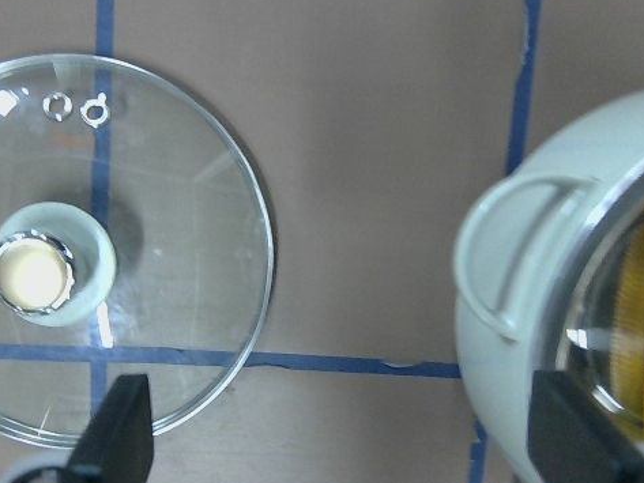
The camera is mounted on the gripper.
The surface at [462, 403] lies at a distance from the surface at [469, 444] of about 2.7 centimeters.
The surface at [504, 132] lies at a distance from the surface at [33, 74] of about 27.3 centimeters.
The surface at [440, 256] lies at a distance from the surface at [582, 241] of about 14.4 centimeters.
The surface at [462, 403] has a depth from the camera of 39.5 centimeters.
The surface at [504, 132] appears at a camera distance of 37.2 centimeters.
The estimated depth of the surface at [440, 256] from the camera is 38.1 centimeters.
Along the camera's viewing axis, the surface at [582, 241] is 24.0 centimeters out.
Of the surface at [469, 444] and the surface at [575, 142], the one farther from the camera is the surface at [469, 444].
